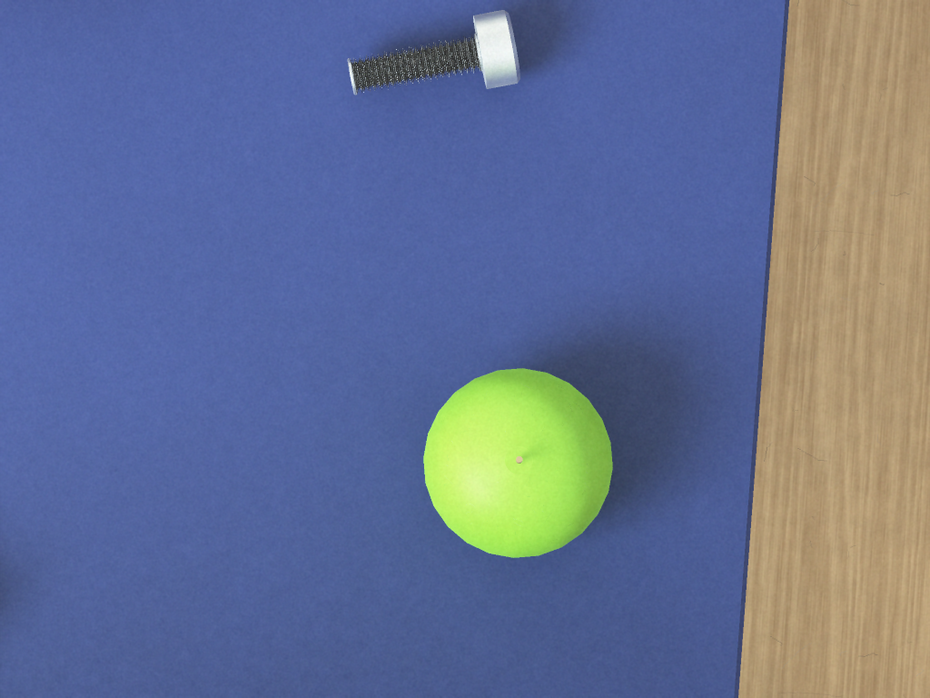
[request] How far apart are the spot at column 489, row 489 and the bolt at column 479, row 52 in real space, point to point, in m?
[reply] 0.18 meters
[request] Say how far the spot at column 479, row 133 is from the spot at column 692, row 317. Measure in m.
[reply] 0.12 meters
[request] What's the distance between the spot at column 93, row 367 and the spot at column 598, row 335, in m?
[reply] 0.21 meters
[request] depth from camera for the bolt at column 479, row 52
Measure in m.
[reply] 1.00 meters
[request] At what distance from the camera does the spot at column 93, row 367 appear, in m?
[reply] 1.02 meters
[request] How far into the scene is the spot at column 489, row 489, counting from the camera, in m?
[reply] 0.94 meters
